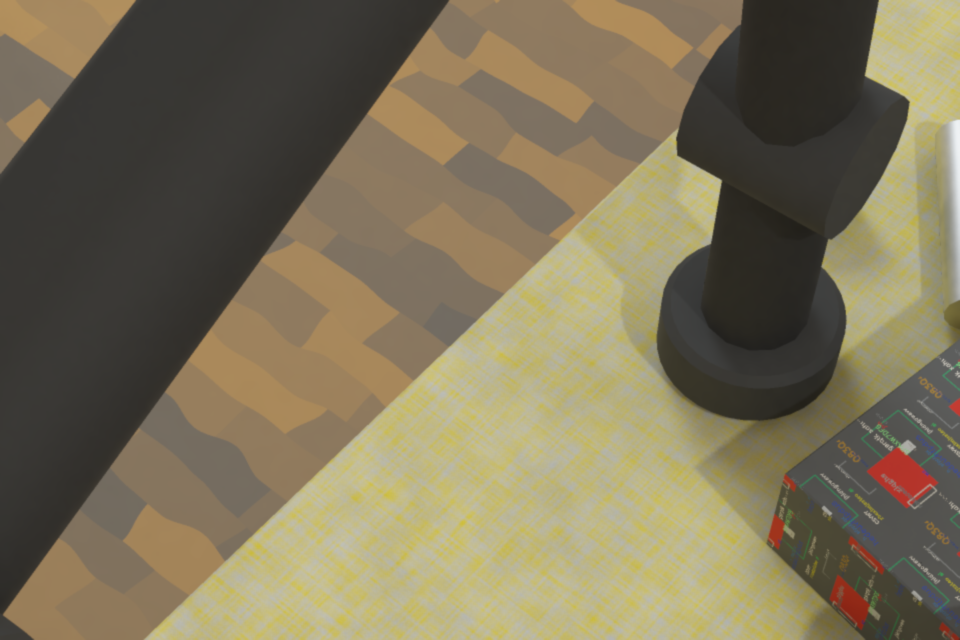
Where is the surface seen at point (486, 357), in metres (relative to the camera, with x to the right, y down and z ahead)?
(0.003, 0.018, 0.924)

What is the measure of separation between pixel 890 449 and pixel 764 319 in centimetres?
8.3

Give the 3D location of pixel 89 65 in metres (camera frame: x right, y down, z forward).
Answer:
(-0.076, -0.049, 0.380)

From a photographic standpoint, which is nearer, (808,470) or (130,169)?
(130,169)

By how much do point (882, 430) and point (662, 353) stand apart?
12.3cm

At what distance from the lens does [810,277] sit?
0.851 metres

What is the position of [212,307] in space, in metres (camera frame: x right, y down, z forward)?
(-0.051, -0.002, 0.375)

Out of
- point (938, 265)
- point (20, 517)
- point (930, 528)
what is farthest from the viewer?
point (938, 265)

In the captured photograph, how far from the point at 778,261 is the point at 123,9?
5.403 ft

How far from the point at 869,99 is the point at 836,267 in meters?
0.202

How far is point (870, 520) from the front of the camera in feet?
2.639

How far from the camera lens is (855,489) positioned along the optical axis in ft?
2.667

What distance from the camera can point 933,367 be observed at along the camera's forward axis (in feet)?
2.783

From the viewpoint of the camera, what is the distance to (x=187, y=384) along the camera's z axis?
2035mm

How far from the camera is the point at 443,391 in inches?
35.96

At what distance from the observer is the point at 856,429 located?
83.0 centimetres

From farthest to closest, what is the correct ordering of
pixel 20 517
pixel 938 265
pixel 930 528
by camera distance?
pixel 938 265 > pixel 930 528 > pixel 20 517

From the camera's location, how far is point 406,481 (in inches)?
34.85

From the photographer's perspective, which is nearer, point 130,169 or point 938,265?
point 130,169

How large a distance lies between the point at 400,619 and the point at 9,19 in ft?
5.414

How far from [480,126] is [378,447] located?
137.6 centimetres

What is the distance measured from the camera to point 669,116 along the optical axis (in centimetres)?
225.3
